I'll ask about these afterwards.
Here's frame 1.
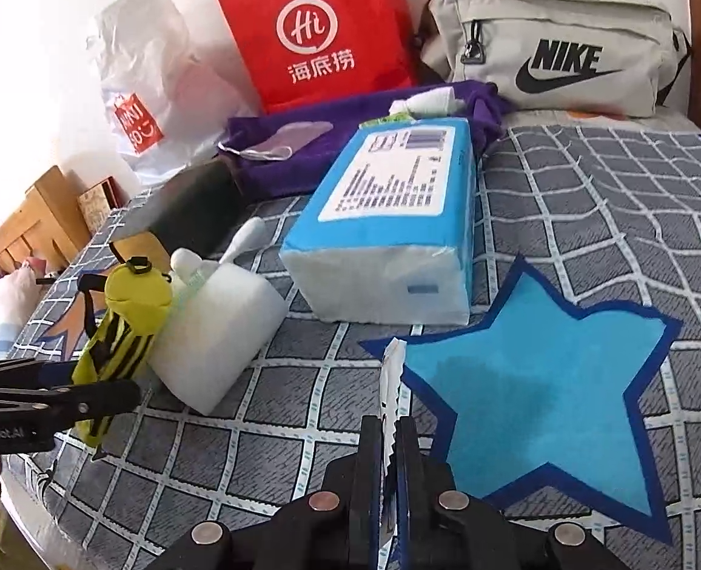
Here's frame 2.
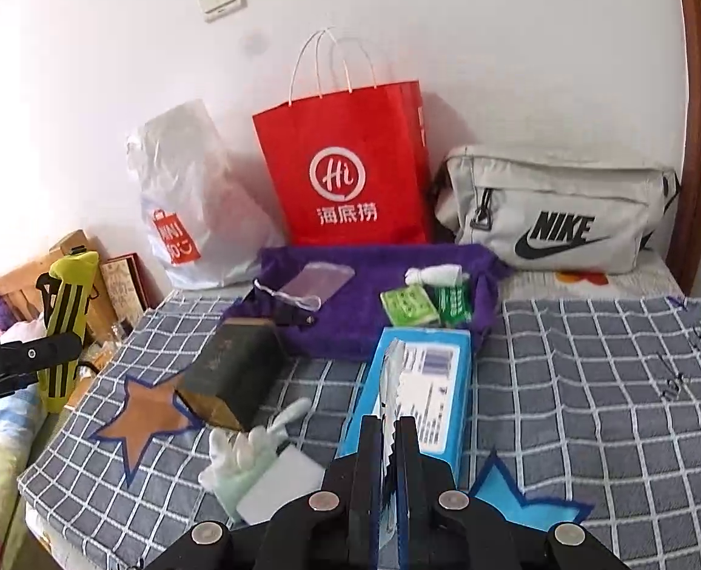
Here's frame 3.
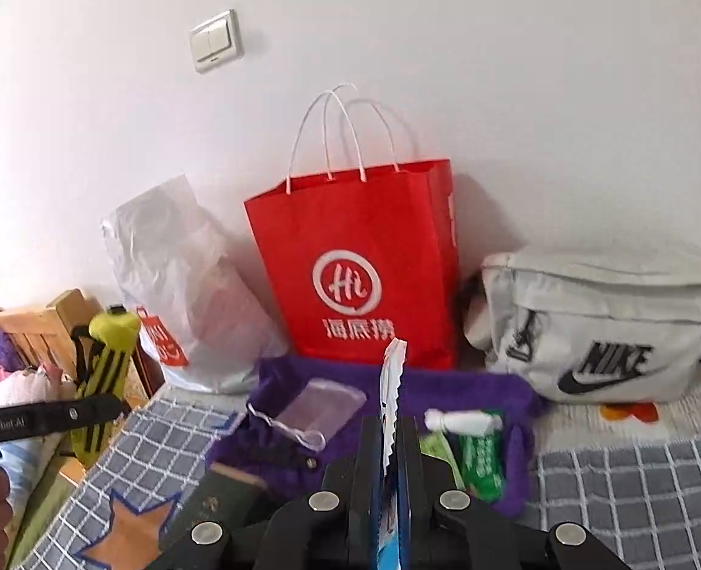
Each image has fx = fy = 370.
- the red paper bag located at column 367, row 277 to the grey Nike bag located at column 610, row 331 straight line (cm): 28.2
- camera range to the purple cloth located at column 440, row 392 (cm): 43.7
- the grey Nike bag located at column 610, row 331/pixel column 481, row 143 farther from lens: pixel column 481, row 143
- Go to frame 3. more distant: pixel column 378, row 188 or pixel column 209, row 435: pixel column 209, row 435
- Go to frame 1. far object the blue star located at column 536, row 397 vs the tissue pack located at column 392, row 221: tissue pack
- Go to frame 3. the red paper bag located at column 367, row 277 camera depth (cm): 42.6
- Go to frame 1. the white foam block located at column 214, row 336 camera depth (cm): 18.4
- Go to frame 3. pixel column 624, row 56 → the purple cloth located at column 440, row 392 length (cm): 50.3
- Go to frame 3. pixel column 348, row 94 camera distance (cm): 45.3
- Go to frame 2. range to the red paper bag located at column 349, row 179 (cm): 53.0
